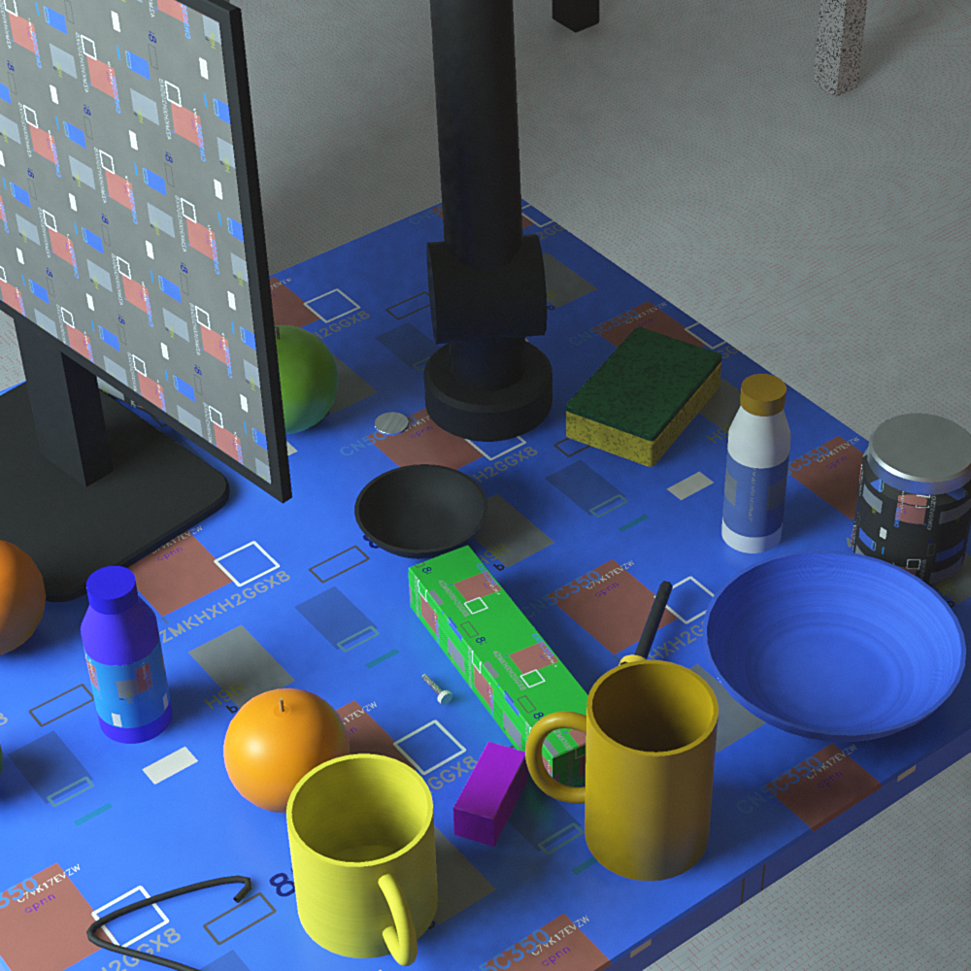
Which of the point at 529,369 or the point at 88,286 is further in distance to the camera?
the point at 529,369

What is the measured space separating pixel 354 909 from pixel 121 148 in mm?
460

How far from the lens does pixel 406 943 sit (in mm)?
1165

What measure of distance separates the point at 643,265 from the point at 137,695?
2039 millimetres

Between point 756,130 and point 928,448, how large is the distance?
7.285 feet

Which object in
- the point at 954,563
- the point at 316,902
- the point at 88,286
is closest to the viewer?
the point at 316,902

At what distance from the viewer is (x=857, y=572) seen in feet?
4.66

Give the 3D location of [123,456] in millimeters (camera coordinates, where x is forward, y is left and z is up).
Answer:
(1557, 267, 21)

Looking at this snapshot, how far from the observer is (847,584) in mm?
1422

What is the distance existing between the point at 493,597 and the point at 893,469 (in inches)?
10.94

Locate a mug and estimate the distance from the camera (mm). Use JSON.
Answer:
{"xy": [639, 789], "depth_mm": 1209}

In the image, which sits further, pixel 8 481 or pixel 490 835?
pixel 8 481

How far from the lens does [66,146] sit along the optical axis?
1279 mm

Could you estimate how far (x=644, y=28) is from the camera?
3.82 meters

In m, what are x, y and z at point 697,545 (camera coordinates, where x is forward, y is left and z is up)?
(1.486, -0.150, -0.042)

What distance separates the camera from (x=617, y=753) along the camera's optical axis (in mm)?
1198

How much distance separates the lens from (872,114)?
11.751 feet

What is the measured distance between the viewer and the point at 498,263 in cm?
150.4

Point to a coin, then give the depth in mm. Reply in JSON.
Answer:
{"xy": [391, 423], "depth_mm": 1592}
